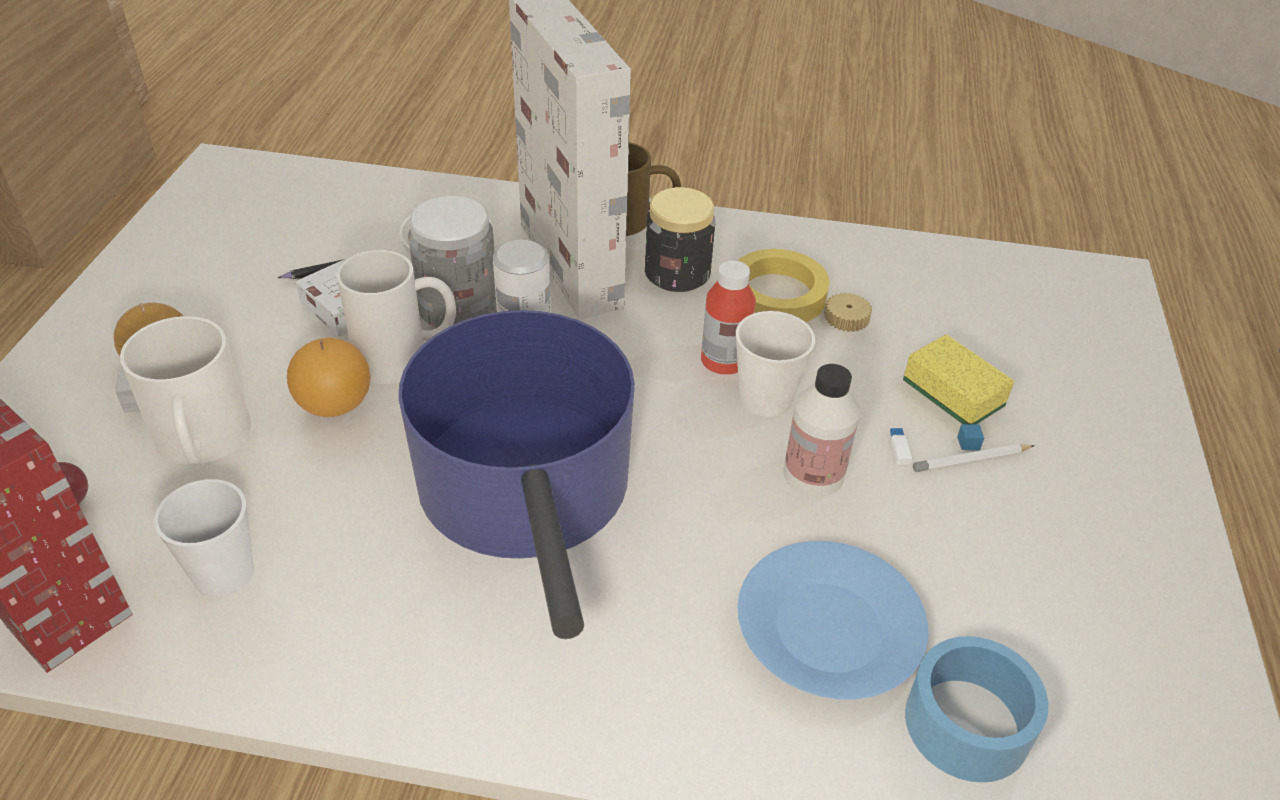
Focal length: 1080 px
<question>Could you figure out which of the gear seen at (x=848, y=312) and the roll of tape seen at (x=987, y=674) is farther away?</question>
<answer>The farther one is the gear.</answer>
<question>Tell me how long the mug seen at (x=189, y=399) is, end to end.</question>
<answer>Best guess, 13.5cm.</answer>
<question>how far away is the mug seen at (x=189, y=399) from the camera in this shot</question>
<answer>94.6cm, roughly.</answer>
